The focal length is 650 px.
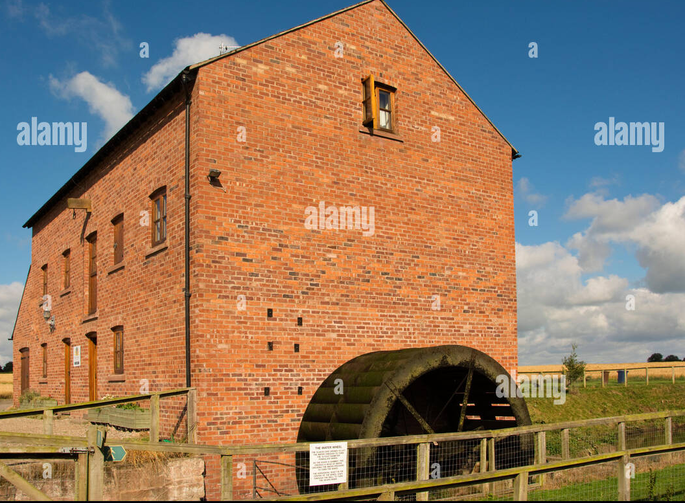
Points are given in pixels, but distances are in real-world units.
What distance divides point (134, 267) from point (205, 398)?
4.25 meters

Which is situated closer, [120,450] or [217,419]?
[120,450]

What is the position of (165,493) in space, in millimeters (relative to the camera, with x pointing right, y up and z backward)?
(-2435, -3335, -8993)

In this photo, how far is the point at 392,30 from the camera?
45.4 feet

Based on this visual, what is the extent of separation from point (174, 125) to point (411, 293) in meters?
5.60

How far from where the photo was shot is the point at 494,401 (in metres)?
12.2

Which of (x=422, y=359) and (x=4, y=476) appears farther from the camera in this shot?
(x=422, y=359)

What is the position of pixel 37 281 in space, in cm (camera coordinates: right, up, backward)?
(-1001, -100, -2143)

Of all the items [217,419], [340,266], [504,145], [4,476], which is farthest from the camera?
[504,145]

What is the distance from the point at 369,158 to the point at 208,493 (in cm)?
677

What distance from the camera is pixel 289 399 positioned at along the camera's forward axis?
11177 millimetres

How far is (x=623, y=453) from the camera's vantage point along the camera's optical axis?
8.21 metres

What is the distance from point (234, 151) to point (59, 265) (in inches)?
402

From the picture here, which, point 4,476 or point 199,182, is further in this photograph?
point 199,182

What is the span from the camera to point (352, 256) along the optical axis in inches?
489

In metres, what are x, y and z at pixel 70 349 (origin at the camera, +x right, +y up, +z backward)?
(-7.44, -2.67, -17.84)

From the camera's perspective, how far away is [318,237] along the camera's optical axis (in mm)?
12060

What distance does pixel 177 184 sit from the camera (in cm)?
1159

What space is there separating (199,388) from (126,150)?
6288mm

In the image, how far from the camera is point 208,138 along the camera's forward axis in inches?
433

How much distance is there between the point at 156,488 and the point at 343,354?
167 inches

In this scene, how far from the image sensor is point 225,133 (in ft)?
36.8

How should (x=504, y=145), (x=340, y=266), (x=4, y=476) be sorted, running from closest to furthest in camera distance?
(x=4, y=476)
(x=340, y=266)
(x=504, y=145)
